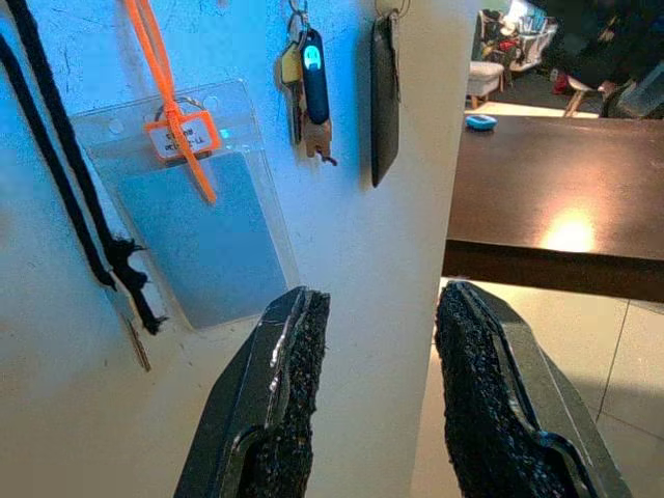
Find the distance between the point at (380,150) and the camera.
~26.9 cm
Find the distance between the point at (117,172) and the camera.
~14.5 cm
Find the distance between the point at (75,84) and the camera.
~12.7 cm
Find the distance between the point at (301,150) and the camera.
~23.4 cm
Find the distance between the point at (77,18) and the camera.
~12.2 cm
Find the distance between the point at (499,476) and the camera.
~6.7 cm
